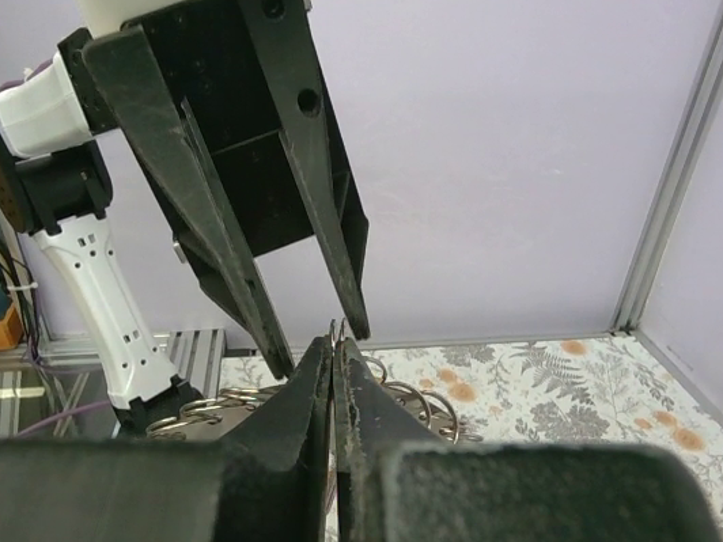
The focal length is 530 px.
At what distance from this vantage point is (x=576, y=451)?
3.4 centimetres

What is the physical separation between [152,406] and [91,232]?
0.186 m

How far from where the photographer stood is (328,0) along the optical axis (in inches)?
26.65

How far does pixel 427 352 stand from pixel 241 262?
28.63 inches

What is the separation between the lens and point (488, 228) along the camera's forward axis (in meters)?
0.873

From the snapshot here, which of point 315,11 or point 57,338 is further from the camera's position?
point 57,338

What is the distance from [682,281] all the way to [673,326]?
0.079 metres

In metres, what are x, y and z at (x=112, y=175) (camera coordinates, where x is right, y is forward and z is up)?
(-0.357, 0.746, 0.136)

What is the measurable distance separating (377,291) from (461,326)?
6.99 inches

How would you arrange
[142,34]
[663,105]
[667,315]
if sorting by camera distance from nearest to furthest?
[142,34] → [663,105] → [667,315]

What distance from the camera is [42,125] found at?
0.396 metres

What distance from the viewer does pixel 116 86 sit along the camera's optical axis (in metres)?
0.165

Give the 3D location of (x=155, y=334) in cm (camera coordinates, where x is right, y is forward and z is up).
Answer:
(-34.7, 87.8, -10.8)

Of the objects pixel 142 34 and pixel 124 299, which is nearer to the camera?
pixel 142 34

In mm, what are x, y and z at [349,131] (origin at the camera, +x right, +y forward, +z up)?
(-17, 762, 199)

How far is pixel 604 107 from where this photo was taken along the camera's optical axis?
799 millimetres

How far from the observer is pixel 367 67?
724 mm

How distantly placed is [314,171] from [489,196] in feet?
2.325

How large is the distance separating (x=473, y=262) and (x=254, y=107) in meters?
0.745

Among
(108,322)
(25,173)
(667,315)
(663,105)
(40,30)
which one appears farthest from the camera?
(667,315)

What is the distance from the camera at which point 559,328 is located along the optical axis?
997mm

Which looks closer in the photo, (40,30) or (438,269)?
(40,30)

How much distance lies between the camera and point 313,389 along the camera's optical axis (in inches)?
4.02
